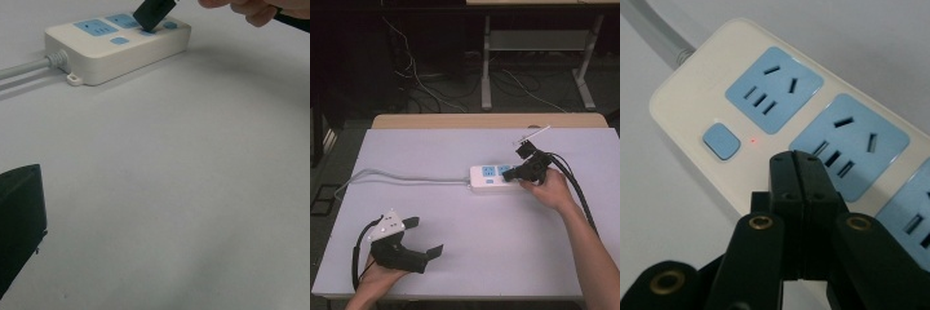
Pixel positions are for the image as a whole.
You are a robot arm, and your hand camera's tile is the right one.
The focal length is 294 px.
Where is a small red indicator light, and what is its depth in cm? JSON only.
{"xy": [753, 139], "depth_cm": 12.4}
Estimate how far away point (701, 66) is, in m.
0.15
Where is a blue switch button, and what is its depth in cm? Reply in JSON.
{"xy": [721, 140], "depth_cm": 12.9}
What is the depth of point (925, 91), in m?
0.14
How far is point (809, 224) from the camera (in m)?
0.08
